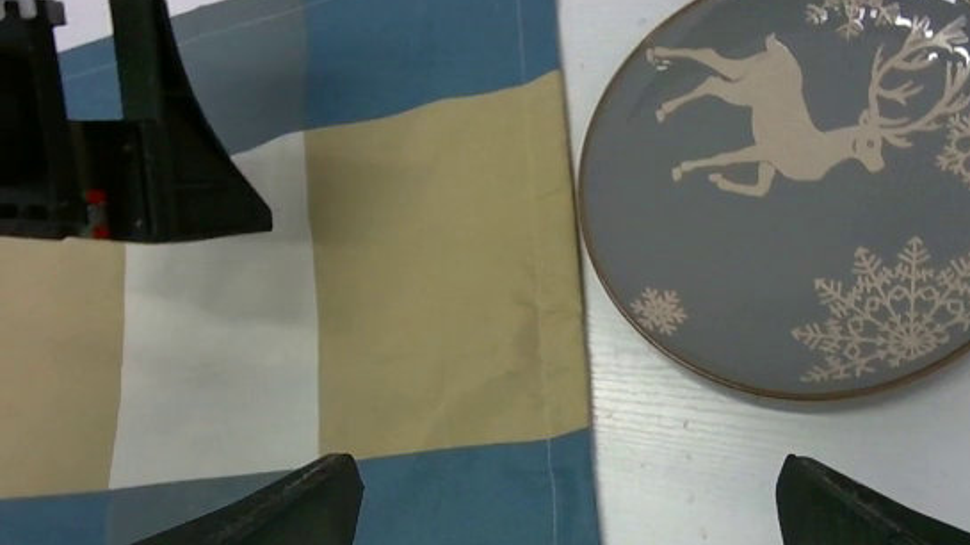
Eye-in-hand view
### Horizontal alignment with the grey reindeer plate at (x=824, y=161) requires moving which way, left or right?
Right.

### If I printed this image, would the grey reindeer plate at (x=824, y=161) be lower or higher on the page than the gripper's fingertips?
Higher.

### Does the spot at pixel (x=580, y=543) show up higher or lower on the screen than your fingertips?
Lower.

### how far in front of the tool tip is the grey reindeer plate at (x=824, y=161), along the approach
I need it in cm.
About 21.2 centimeters.

